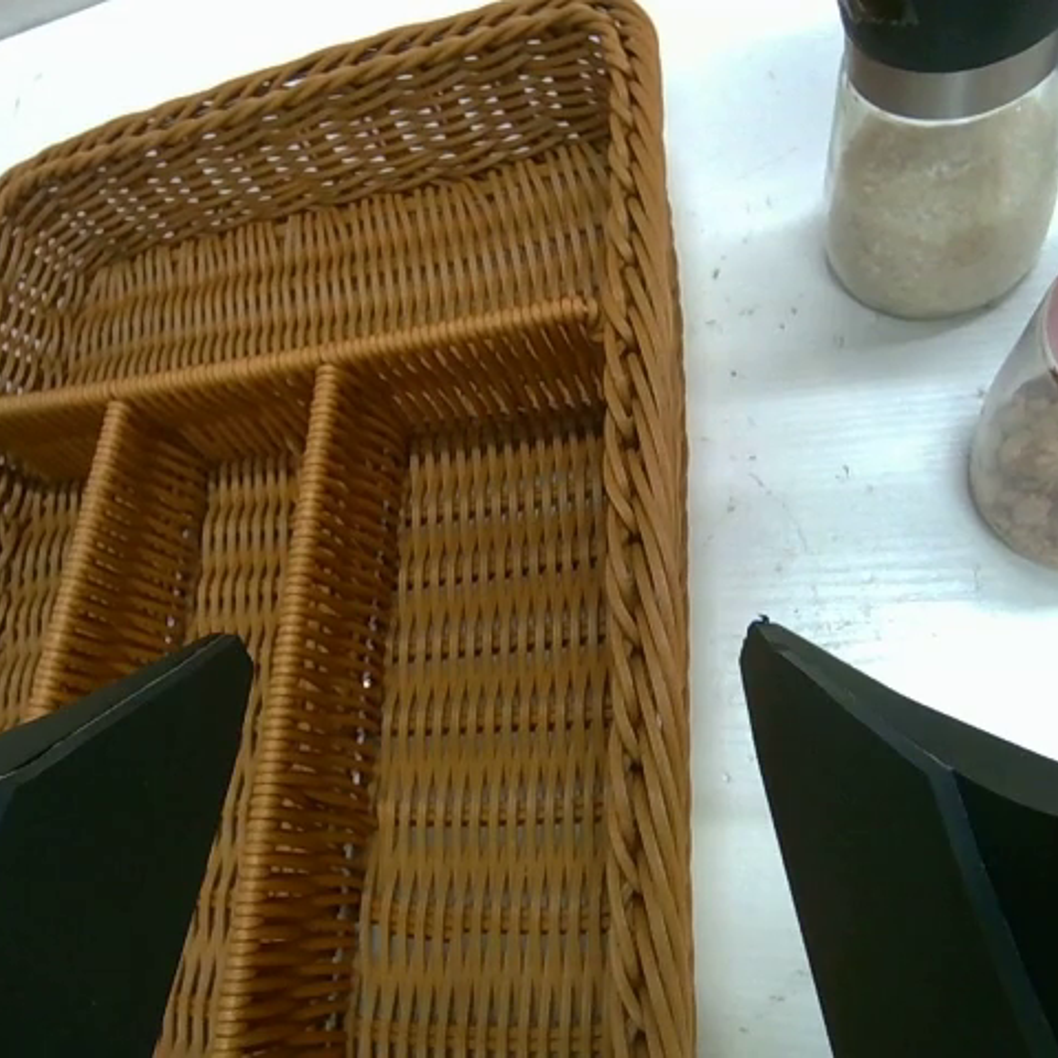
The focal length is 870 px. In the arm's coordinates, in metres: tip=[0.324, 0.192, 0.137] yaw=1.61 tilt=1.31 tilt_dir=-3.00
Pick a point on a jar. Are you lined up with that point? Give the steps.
Jar: pixel (951, 93)
Spot straight below the gripper: (648, 755)
Offset right in the picture: about 0.098 m
Offset up in the picture: about 0.123 m
Picture right, in the arm's axes = (cos(yaw), sin(yaw)) = (cos(1.61), sin(1.61)) = (-0.039, 0.999)
Picture up, in the arm's axes = (-sin(yaw), cos(yaw)) = (-0.999, -0.039)
Move = offset right * picture right + offset up * picture up = 0.098 * (-0.039, 0.999) + 0.123 * (-0.999, -0.039) = (-0.127, 0.093) m
New position = tip + move = (0.324, 0.192) + (-0.127, 0.093) = (0.197, 0.285) m
Distance to move = sqrt((-0.127)^2 + 0.093^2) = 0.157 m
Lined up (within 0.02 m)? 0.157 >= 0.02, so no
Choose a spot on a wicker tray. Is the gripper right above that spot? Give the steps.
Wicker tray: pixel (300, 364)
Spot straight below the gripper: (648, 755)
Offset right in the picture: about -0.085 m
Offset up in the picture: about 0.113 m
Picture right, in the arm's axes = (cos(yaw), sin(yaw)) = (cos(1.61), sin(1.61)) = (-0.039, 0.999)
Picture up, in the arm's axes = (-sin(yaw), cos(yaw)) = (-0.999, -0.039)
Move = offset right * picture right + offset up * picture up = -0.085 * (-0.039, 0.999) + 0.113 * (-0.999, -0.039) = (-0.110, -0.089) m
New position = tip + move = (0.324, 0.192) + (-0.110, -0.089) = (0.214, 0.103) m
Distance to move = sqrt((-0.110)^2 + (-0.089)^2) = 0.141 m
Lined up (within 0.02 m)? 0.141 >= 0.02, so no
